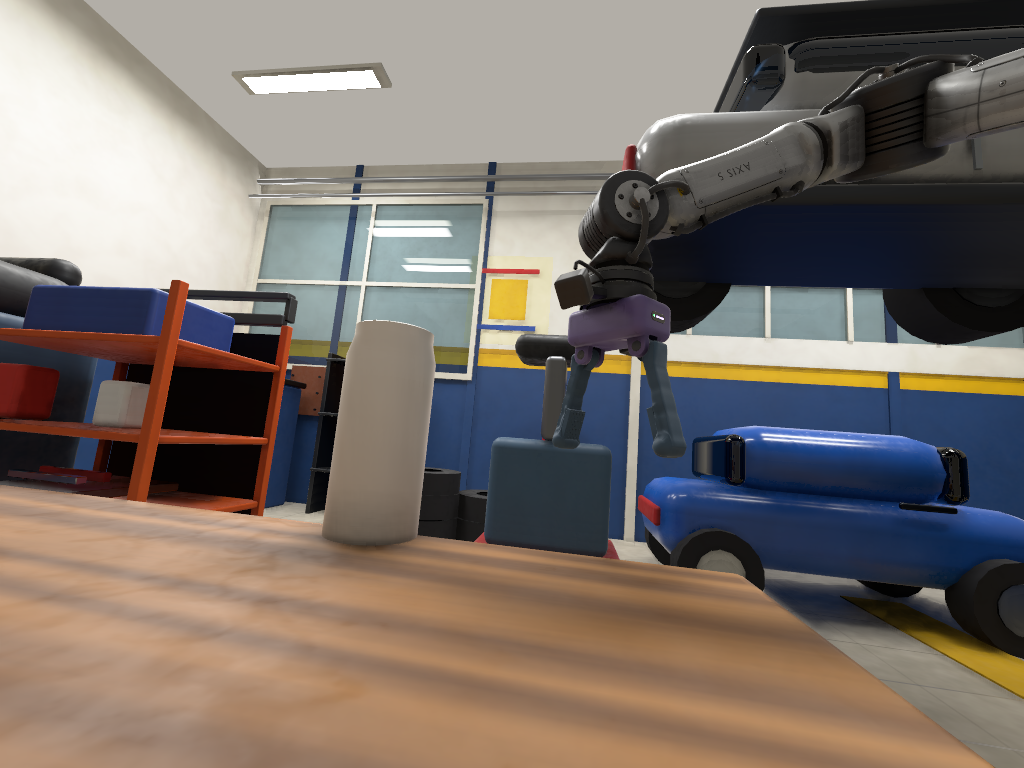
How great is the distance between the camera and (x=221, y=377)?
7.042 feet

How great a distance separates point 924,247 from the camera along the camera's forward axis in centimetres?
177.4

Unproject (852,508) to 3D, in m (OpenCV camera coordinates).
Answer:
(2.104, 0.769, 2.547)

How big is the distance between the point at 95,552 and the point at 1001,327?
329.0 centimetres

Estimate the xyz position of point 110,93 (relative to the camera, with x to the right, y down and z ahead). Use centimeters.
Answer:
(-370.8, -268.3, 380.7)

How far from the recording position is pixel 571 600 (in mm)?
220

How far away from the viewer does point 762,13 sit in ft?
5.482

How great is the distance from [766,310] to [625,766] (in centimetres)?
519.6

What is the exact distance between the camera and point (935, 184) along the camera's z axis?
4.850 ft

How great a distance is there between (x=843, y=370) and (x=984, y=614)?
260.6cm

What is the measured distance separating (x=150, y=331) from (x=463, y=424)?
3306 mm

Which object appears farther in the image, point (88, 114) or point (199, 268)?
point (199, 268)

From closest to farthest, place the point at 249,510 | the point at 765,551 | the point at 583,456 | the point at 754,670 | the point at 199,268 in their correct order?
the point at 754,670 → the point at 583,456 → the point at 249,510 → the point at 765,551 → the point at 199,268

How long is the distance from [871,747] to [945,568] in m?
3.443

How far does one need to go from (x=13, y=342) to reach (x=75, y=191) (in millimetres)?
2863

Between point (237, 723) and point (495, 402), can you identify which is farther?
point (495, 402)

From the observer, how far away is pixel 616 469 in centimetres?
446.7

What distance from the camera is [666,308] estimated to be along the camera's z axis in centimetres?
35.9

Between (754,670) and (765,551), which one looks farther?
(765,551)

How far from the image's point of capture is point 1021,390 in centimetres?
404.0

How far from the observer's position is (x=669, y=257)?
2.053 meters

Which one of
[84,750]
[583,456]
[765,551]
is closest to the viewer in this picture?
[84,750]

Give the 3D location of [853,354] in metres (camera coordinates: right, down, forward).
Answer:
(3.544, -0.306, 4.278)
